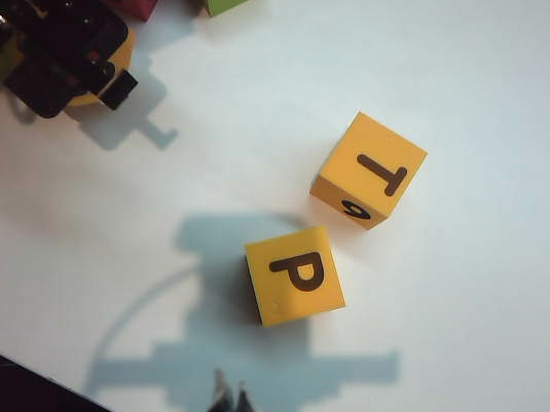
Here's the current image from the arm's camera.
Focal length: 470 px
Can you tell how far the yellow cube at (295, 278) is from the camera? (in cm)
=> approx. 28 centimetres
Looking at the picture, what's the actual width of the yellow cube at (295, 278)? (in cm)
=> approx. 5 centimetres
